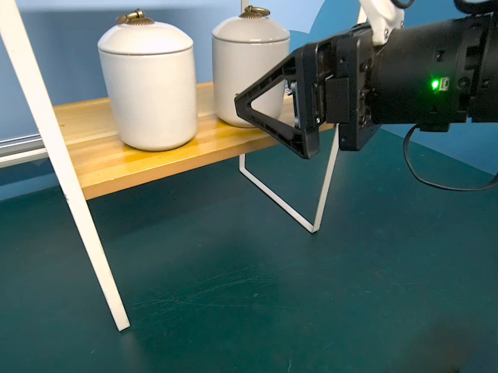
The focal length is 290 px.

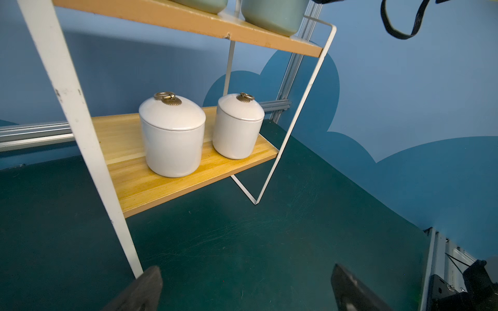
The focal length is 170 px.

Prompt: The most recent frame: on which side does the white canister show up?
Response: left

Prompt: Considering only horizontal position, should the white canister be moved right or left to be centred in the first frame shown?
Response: right

